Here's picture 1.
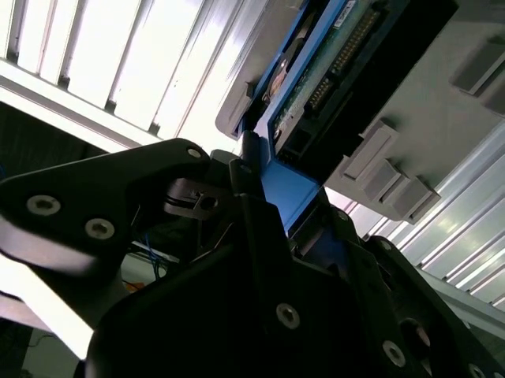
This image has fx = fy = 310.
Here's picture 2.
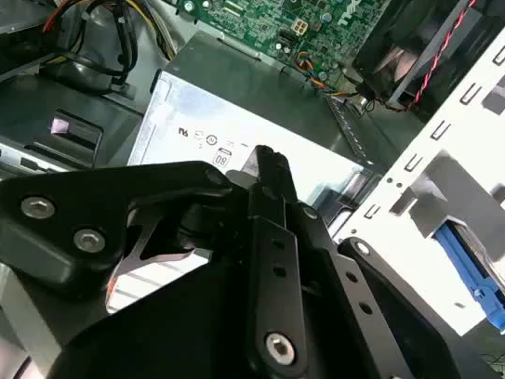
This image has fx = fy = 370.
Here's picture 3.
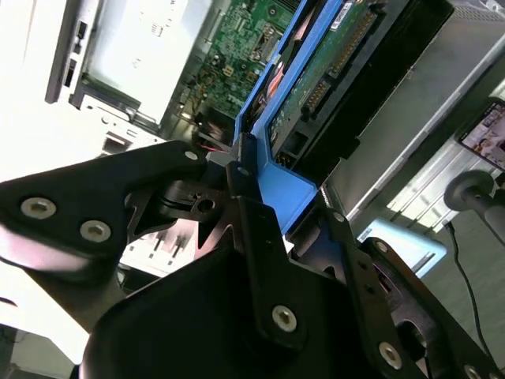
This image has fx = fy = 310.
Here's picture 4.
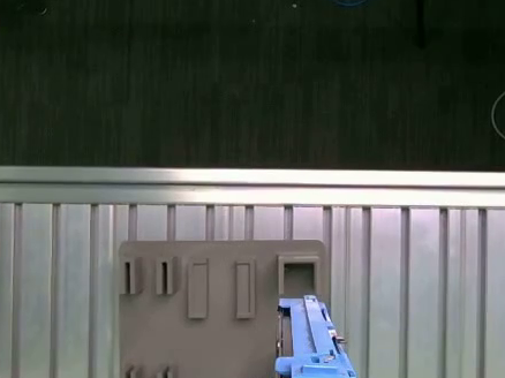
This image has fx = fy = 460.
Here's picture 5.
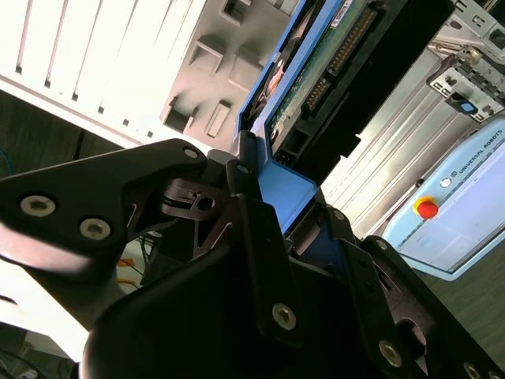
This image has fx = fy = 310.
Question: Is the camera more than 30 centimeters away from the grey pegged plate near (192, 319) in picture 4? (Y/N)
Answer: Y

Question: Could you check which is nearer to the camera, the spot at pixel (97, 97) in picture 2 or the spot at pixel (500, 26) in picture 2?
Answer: the spot at pixel (500, 26) in picture 2

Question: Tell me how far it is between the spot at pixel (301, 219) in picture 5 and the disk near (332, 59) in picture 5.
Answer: roughly 6.8 centimeters

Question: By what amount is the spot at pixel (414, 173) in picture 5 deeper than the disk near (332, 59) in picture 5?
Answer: roughly 41.6 centimeters

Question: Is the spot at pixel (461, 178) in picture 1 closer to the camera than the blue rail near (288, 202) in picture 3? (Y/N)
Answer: N

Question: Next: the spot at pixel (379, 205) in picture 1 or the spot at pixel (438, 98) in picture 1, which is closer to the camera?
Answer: the spot at pixel (438, 98) in picture 1

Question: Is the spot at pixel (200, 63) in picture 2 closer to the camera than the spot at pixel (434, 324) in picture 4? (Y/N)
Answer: Y

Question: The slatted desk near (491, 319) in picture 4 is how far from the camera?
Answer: roughly 44.6 centimeters

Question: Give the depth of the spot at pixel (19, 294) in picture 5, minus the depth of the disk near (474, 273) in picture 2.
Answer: -26.6 centimeters

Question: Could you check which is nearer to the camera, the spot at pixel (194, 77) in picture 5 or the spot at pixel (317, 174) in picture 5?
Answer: the spot at pixel (317, 174) in picture 5

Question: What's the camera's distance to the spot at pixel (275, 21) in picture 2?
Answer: roughly 31.1 centimeters

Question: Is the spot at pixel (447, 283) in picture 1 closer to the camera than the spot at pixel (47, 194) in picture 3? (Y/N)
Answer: N

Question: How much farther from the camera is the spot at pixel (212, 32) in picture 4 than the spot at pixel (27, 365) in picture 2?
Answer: 93.0 centimeters

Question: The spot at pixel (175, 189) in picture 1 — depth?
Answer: roughly 10.5 centimeters

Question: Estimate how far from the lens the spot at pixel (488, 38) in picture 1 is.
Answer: roughly 22.6 centimeters

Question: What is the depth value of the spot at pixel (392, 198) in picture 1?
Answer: roughly 27.2 centimeters

